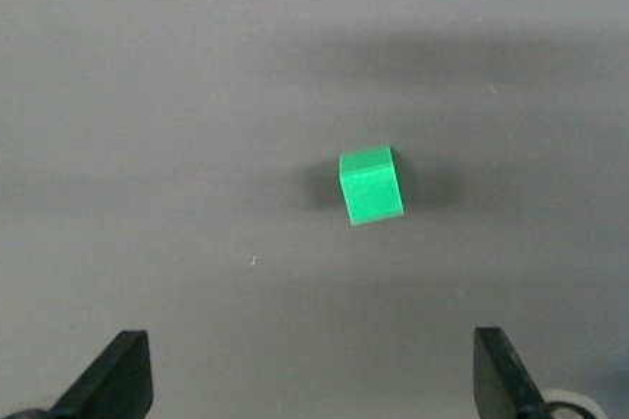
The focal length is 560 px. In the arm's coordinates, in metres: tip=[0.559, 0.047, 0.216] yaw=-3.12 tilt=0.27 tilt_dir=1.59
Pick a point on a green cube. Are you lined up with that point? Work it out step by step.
Green cube: at (368, 178)
Where the gripper would land: (332, 132)
Gap right in the image: about 0.023 m
Gap up in the image: about -0.019 m
Image right, in the arm's axes = (cos(yaw), sin(yaw)) = (cos(-3.12), sin(-3.12)) = (-1.000, -0.022)
Image up, in the arm's axes = (-sin(yaw), cos(yaw)) = (0.022, -1.000)
Move = gap right * image right + gap up * image up = 0.023 * (-1.000, -0.022) + (-0.019) * (0.022, -1.000) = (-0.023, 0.018) m
Goal = tip + move = (0.559, 0.047) + (-0.023, 0.018) = (0.536, 0.065) m
Length of the move = sqrt((-0.023)^2 + 0.018^2) = 0.029 m
Lined up (within 0.02 m)? 0.029 >= 0.02, so no
